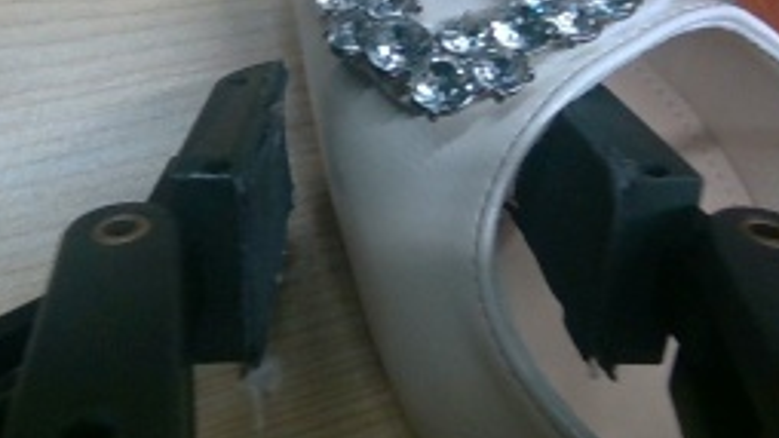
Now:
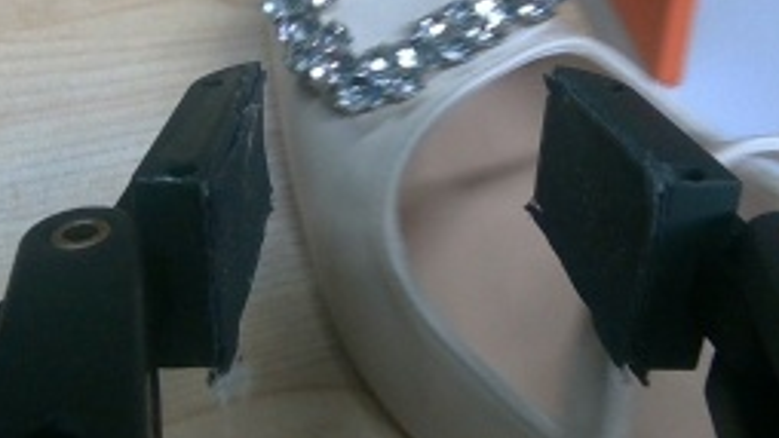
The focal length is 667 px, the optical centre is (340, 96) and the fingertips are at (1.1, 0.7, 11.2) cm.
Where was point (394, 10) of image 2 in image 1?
out of view
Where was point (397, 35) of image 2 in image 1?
[485, 0]
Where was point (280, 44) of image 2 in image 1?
[316, 12]
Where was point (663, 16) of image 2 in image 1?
out of view
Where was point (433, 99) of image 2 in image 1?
[546, 90]
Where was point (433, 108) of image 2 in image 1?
[548, 102]
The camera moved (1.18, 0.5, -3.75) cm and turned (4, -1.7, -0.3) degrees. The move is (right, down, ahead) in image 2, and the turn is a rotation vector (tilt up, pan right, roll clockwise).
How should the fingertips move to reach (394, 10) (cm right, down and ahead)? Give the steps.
Match in image 1: out of view, so can't triangulate
Estimated depth ≈ 13.5 cm
Right of the camera = (x − centre x) × depth / focal length = (394 − 340) × 13.5 / 667 = 1.1 cm
Down from the camera = (y − centre y) × depth / focal length = (10 − 96) × 13.5 / 667 = -1.7 cm
Offset = (right, down, depth) − fingertips = (1.1, -1.7, 13.5) − (1.1, 0.7, 11.2) = (0.0, -2.4, 2.3) cm
Would the fingertips close on that exact spot? no
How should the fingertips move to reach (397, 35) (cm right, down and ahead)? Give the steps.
Match in image 1: (485, 0)
Lens distortion: small
With the camera's turn undone = (485, 0) rotated by (-4, 1.7, 0.3) degrees = (505, 47)
Parallax in x = 505 − 397 = 108 px
Pixels from centre = 505 − 340 = 165 px
Depth = (focal length × move right − pixels from centre × move ahead) / parallax = (667 × 1.18 − 165 × (-3.75)) / 108 = (787.06 − (-618.75)) / 108 = 1405.81 / 108 = 13.0 cm
Right of the camera = (x − centre x) × depth / focal length = (397 − 340) × 13.0 / 667 = 1.1 cm
Down from the camera = (y − centre y) × depth / focal length = (35 − 96) × 13.0 / 667 = -1.2 cm
Offset = (right, down, depth) − fingertips = (1.1, -1.2, 13.0) − (1.1, 0.7, 11.2) = (0.0, -1.9, 1.8) cm
Would the fingertips close on that exact spot? no
